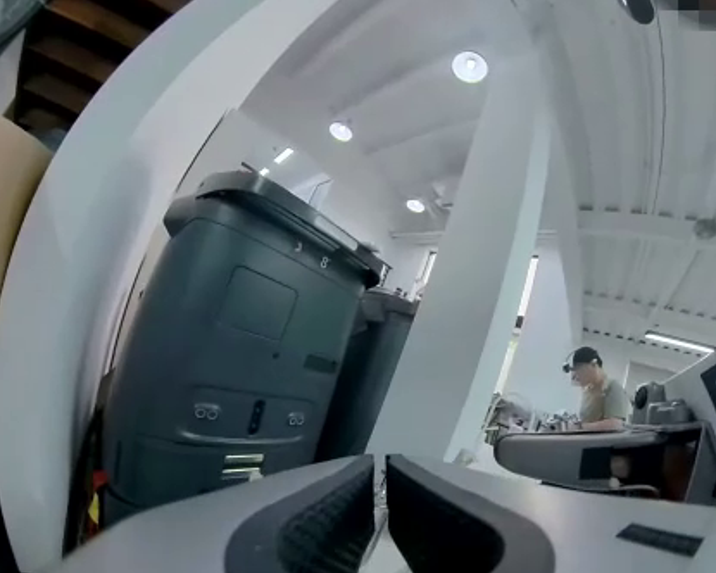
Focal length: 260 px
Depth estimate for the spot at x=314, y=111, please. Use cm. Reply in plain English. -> From the viewpoint of this photo, the spot at x=314, y=111 is 502.7cm away.
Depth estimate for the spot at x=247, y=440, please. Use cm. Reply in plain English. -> From the viewpoint of this photo, the spot at x=247, y=440 is 51.9cm away.
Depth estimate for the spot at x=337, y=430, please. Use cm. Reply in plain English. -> From the viewpoint of this photo, the spot at x=337, y=430 is 94.1cm away.
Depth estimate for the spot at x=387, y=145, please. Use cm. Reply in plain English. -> From the viewpoint of this photo, the spot at x=387, y=145 is 531.8cm away.
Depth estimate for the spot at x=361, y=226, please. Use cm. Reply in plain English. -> From the viewpoint of this photo, the spot at x=361, y=226 is 635.0cm away.
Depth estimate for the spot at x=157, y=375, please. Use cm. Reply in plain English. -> From the viewpoint of this photo, the spot at x=157, y=375 is 42.2cm away.
